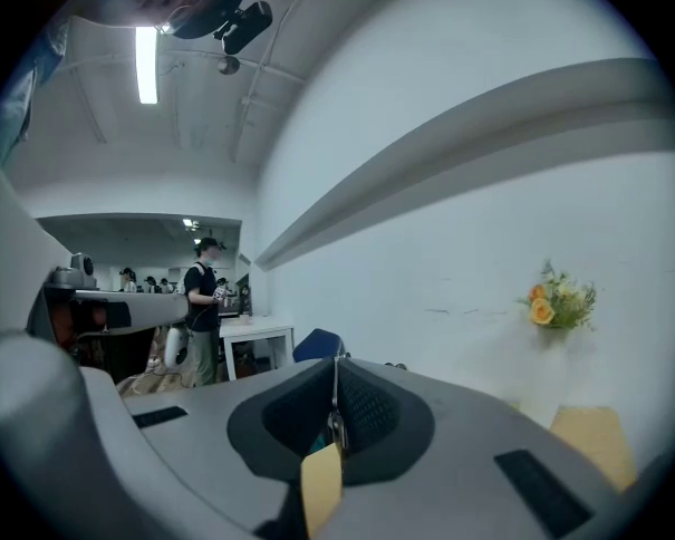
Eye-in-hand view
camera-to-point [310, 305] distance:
1.2 m
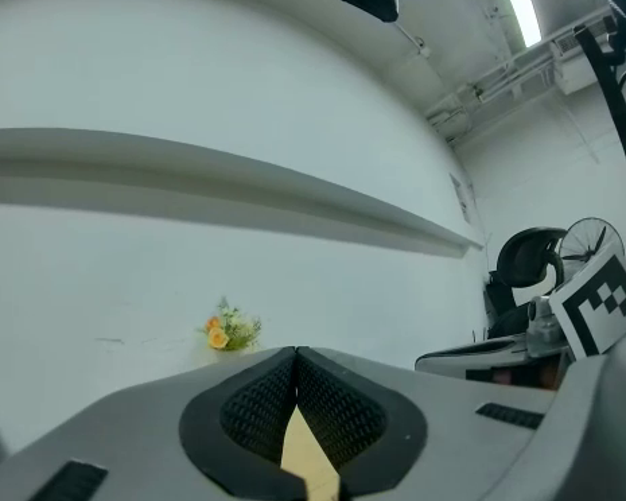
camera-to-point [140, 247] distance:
0.5 m
